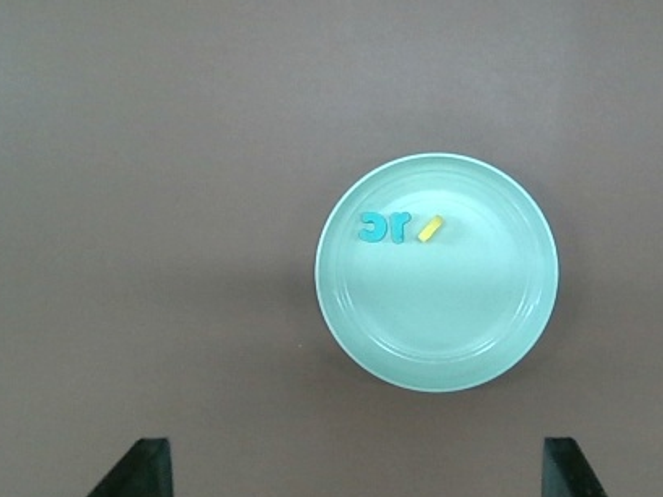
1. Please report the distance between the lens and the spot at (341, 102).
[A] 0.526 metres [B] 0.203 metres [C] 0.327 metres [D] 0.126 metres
A
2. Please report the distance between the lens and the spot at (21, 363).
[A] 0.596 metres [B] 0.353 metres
A
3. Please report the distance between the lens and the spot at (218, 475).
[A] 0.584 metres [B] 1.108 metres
A
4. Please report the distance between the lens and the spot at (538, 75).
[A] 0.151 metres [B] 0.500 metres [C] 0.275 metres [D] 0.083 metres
B
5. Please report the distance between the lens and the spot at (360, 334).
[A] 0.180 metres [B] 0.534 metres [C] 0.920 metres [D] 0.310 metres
B
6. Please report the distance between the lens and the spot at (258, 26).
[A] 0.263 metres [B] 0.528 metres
B
